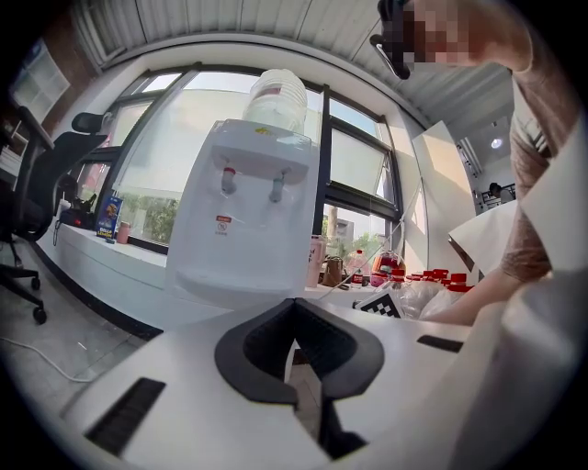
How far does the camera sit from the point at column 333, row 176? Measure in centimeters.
110.3 centimeters
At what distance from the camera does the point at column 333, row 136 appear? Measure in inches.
46.2 inches
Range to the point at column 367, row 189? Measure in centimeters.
121.7 centimeters
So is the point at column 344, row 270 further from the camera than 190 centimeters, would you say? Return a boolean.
false
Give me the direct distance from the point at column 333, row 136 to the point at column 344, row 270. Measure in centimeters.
123.9 centimeters
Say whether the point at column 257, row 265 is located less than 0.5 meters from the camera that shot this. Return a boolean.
true
